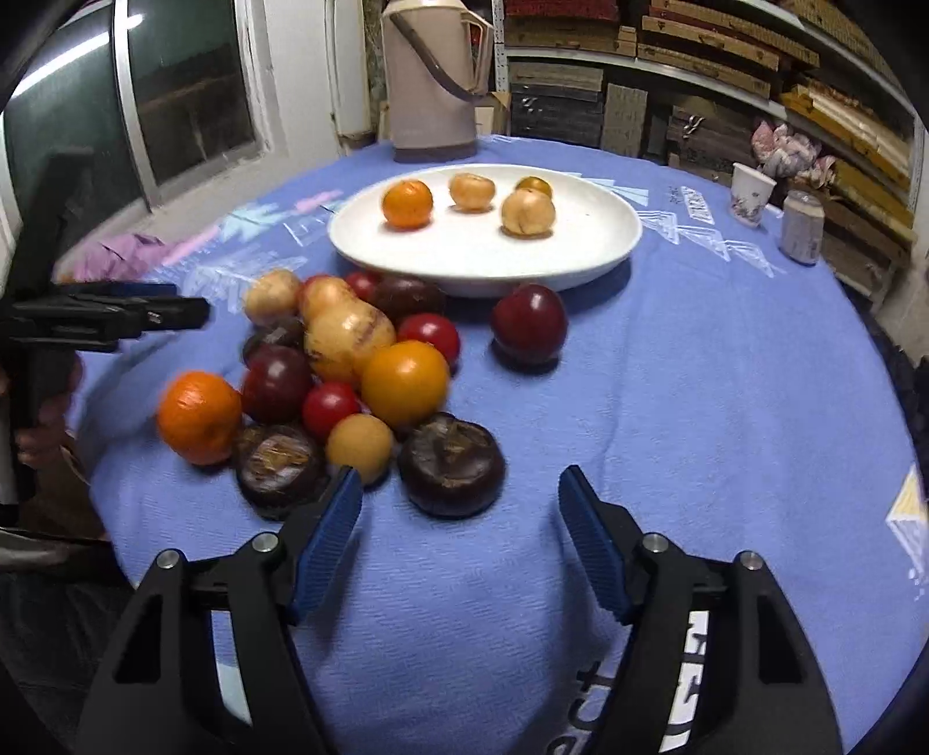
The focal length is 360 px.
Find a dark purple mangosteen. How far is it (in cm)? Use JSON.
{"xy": [450, 468], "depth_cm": 12.6}
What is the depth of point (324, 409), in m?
0.15
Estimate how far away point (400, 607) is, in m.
0.11
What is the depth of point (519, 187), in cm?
28.8
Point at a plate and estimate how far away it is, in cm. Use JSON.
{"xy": [482, 250], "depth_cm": 26.5}
